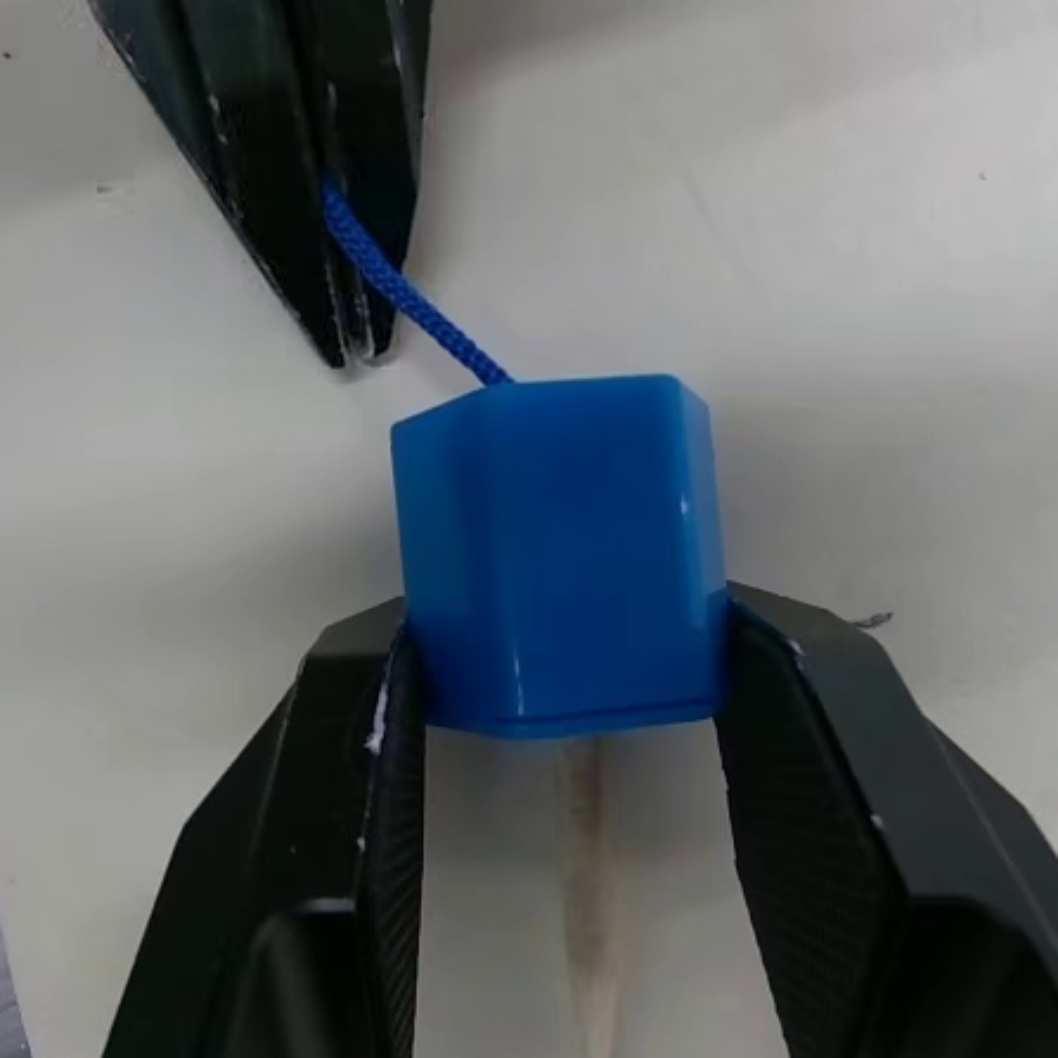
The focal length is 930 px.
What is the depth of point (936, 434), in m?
0.10
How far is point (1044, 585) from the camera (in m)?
0.10
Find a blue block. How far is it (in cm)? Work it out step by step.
Location: (557, 500)
Edges: (544, 382), (580, 731)
Apparent size = √((580 - 544)² + (731 - 382)²) = 351 px
True size ≈ 3.1 cm
Depth = focal length · true size / apparent size = 930 · 3.1 / 351 = 8.2 cm
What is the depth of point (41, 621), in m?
0.10
